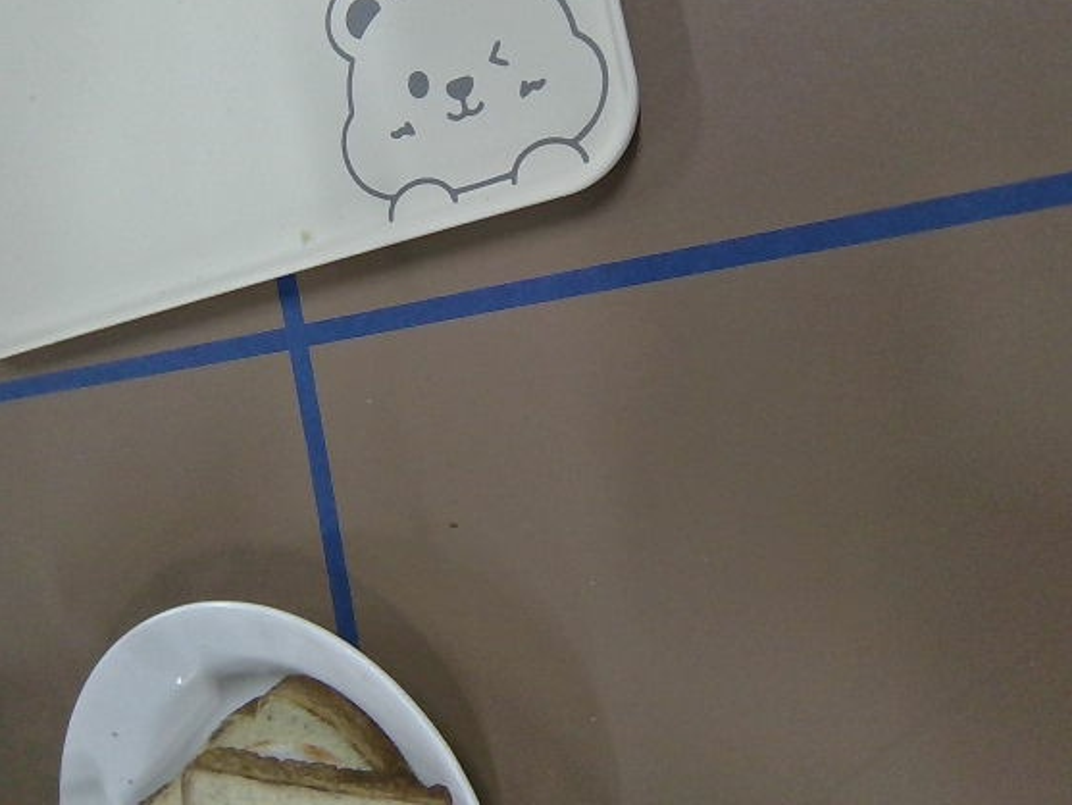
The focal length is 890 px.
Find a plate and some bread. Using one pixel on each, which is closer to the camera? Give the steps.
Plate: pixel (183, 669), depth ≈ 39.5 cm
Bread: pixel (222, 777), depth ≈ 35.1 cm
Comparison: 35.1 < 39.5
Answer: bread
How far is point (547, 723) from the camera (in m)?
0.357
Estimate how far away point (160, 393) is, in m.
0.414
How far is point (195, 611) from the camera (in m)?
0.376
